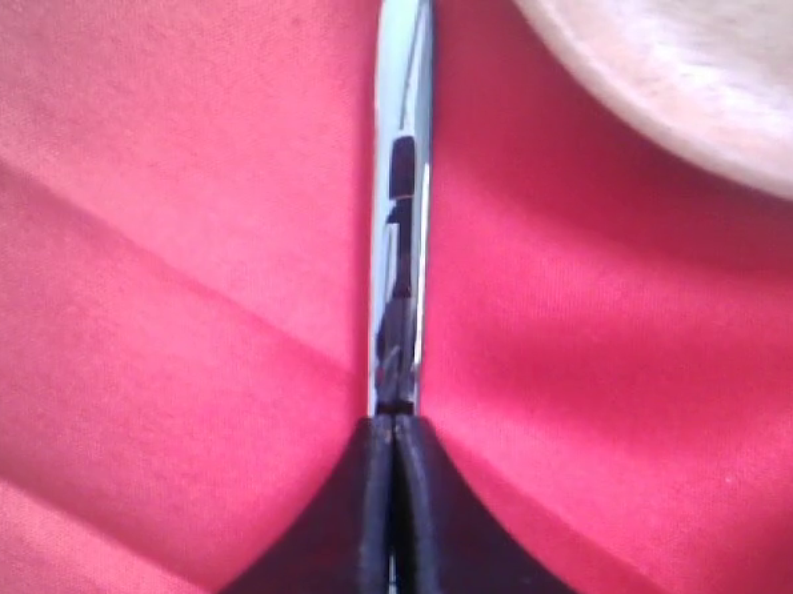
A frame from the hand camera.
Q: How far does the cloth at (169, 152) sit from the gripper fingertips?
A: 7.1 cm
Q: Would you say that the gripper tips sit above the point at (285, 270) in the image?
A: no
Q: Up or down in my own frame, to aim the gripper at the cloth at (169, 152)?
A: up
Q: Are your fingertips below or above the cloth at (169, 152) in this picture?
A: below
